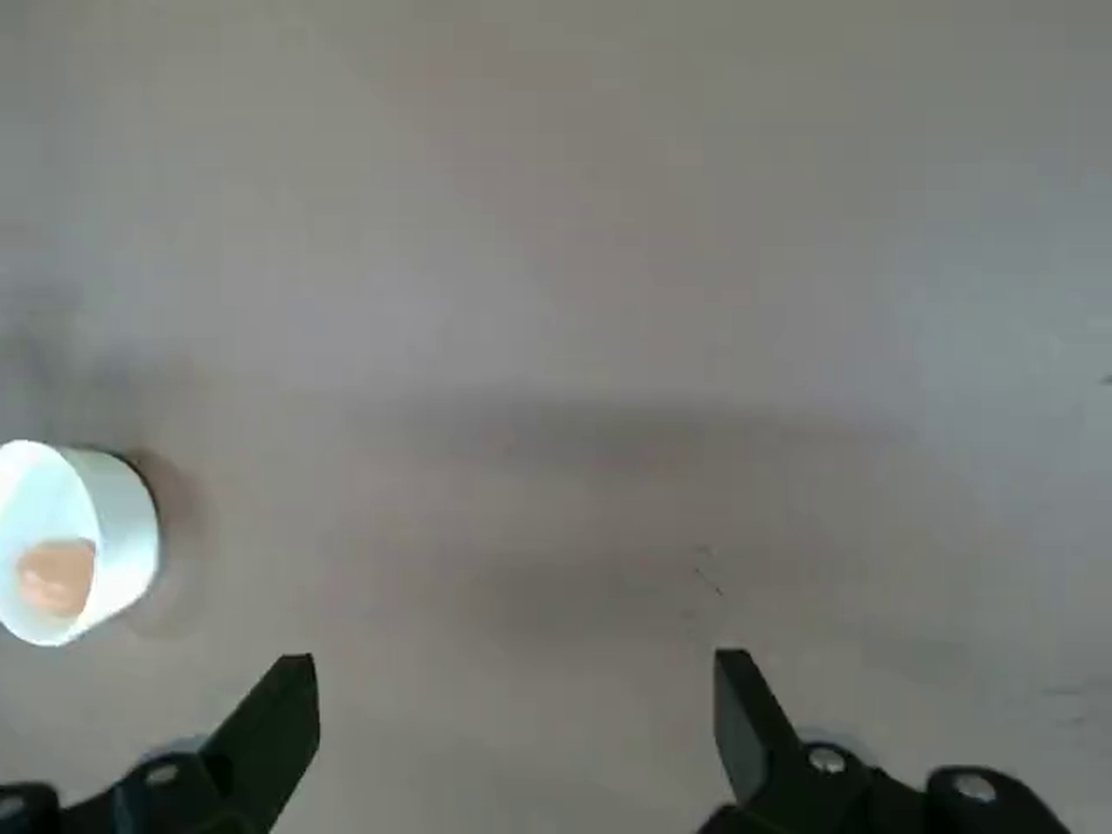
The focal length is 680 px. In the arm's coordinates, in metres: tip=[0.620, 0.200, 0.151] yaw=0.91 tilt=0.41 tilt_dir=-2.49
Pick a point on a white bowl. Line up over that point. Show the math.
White bowl: pixel (59, 490)
Going straight down, the gripper lands at: (670, 540)
Error right in the image ~ -0.381 m
Error up in the image ~ 0.011 m
Image right, in the arm's axes = (cos(yaw), sin(yaw)) = (cos(0.91), sin(0.91)) = (0.614, 0.790)
Image up, in the arm's axes = (-sin(yaw), cos(yaw)) = (-0.790, 0.614)
Move = error right * image right + error up * image up = -0.381 * (0.614, 0.790) + 0.011 * (-0.790, 0.614) = (-0.243, -0.294) m
New position = tip + move = (0.620, 0.200) + (-0.243, -0.294) = (0.377, -0.094) m
Length of the move = sqrt((-0.243)**2 + (-0.294)**2) = 0.381 m
Lined up already (within 0.02 m)? 0.381 >= 0.02, so no
